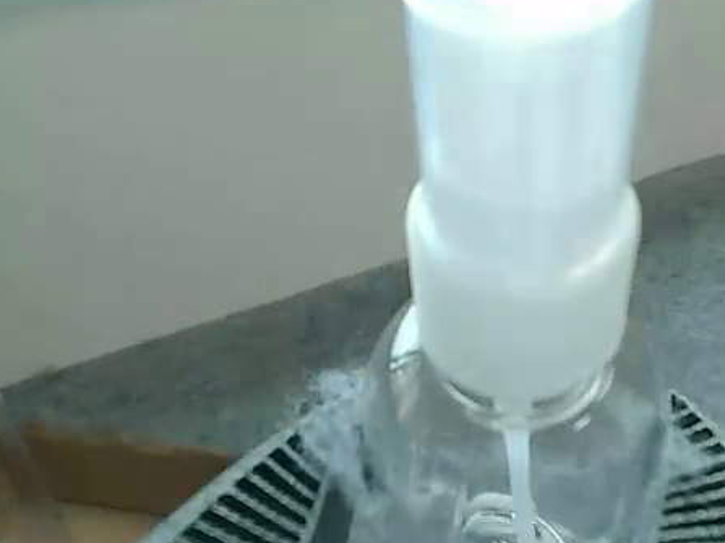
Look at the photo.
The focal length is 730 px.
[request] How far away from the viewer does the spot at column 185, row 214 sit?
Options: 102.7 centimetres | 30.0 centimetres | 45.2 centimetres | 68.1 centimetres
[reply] 45.2 centimetres
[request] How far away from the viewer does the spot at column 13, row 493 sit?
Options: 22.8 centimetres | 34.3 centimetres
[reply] 34.3 centimetres
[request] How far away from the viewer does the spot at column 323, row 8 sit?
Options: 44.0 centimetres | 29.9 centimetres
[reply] 44.0 centimetres
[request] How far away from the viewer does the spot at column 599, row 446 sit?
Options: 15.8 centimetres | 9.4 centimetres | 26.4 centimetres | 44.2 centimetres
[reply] 9.4 centimetres
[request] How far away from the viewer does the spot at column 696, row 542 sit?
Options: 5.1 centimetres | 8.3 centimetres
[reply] 8.3 centimetres
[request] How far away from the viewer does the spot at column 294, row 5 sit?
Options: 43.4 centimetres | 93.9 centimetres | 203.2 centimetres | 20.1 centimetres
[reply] 43.4 centimetres
